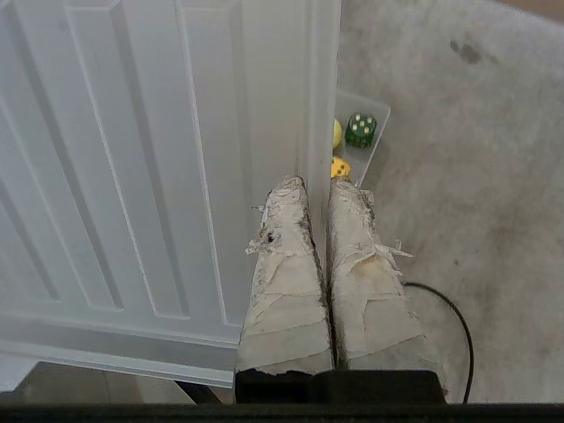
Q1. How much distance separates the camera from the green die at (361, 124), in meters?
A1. 0.689 m.

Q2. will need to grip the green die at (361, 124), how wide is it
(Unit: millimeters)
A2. The green die at (361, 124): about 51 mm.

